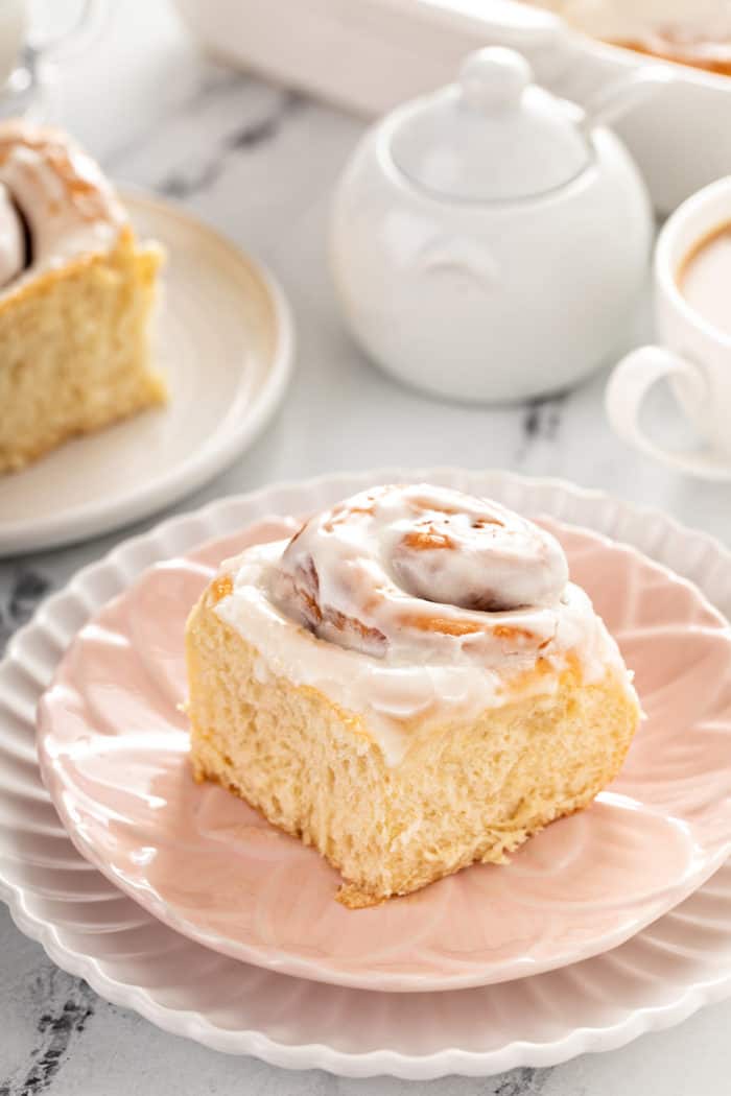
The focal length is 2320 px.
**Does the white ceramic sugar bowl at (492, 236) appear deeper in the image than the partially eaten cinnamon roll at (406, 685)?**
Yes.

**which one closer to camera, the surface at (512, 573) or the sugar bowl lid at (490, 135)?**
The surface at (512, 573).

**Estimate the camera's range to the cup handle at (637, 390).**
643 mm.

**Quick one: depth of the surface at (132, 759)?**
545 mm.

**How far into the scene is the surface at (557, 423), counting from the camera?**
713 mm.

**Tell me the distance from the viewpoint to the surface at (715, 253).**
671 mm.

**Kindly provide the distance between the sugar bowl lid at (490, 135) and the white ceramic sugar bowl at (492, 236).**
29 mm.

